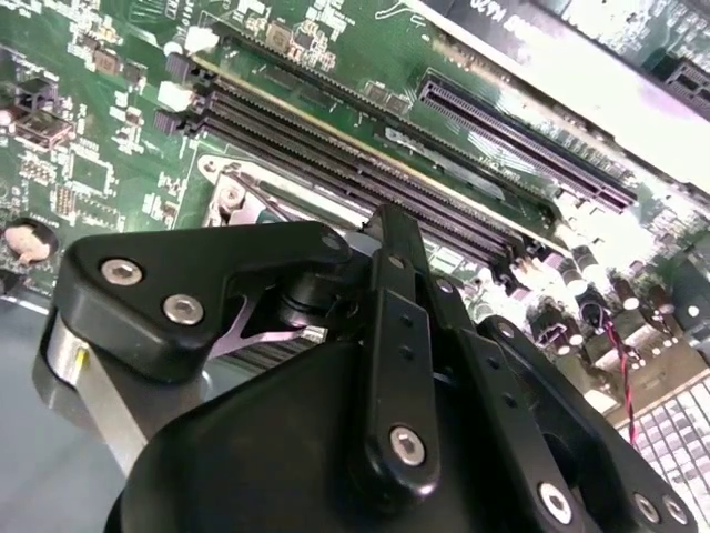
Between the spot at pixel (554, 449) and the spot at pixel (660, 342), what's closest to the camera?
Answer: spot at pixel (554, 449)
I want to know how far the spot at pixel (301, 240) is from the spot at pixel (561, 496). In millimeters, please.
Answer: 76
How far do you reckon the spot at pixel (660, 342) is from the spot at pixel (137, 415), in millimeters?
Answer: 214
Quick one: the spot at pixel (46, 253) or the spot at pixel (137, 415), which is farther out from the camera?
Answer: spot at pixel (46, 253)
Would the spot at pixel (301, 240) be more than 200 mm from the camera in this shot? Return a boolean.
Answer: false
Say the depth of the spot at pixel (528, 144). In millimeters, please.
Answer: 151
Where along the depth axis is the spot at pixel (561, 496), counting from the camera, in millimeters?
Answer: 68
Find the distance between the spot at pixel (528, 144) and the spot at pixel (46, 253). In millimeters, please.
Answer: 218
